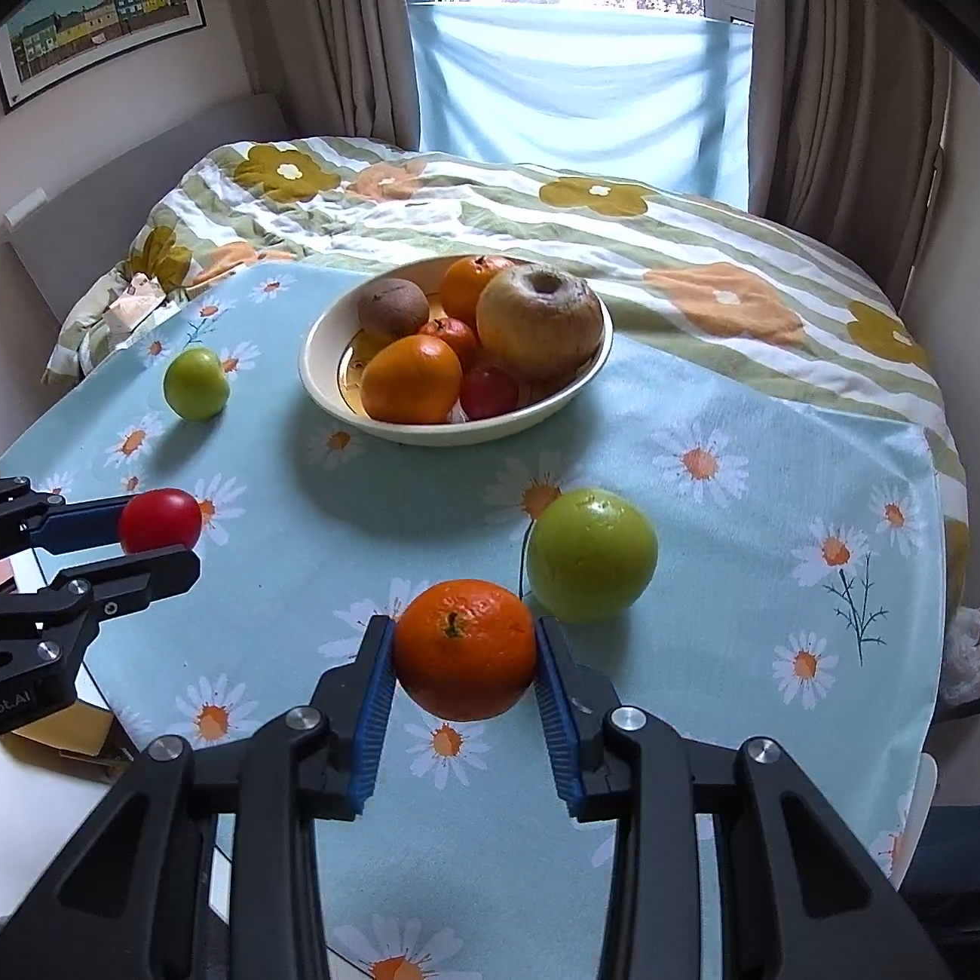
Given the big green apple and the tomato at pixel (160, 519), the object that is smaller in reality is the tomato.
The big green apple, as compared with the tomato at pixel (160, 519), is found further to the right in the image.
